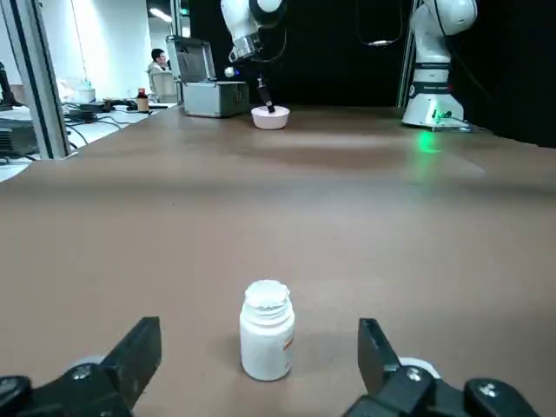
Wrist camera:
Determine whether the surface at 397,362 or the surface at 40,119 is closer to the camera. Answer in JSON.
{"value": "surface at 397,362"}
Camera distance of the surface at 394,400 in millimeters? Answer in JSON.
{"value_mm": 83}
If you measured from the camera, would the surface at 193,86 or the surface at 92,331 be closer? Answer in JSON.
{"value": "surface at 92,331"}
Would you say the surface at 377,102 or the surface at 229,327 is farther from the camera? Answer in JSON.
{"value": "surface at 377,102"}
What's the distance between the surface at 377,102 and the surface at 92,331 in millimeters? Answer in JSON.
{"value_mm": 1813}
